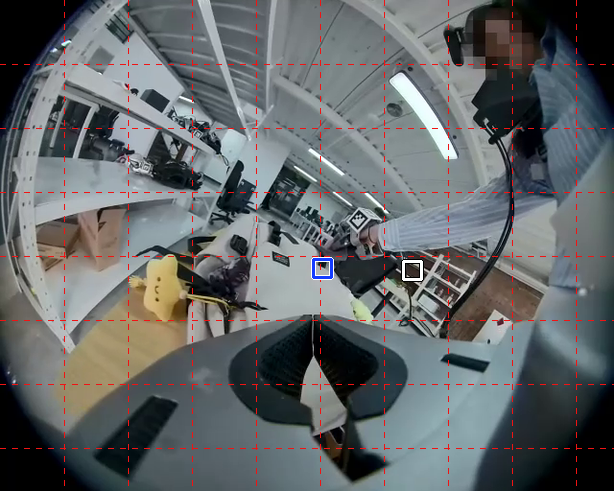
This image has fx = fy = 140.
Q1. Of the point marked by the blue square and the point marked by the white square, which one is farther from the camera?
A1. point marked by the white square

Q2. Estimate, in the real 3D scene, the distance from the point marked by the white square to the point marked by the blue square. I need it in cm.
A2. 448.5

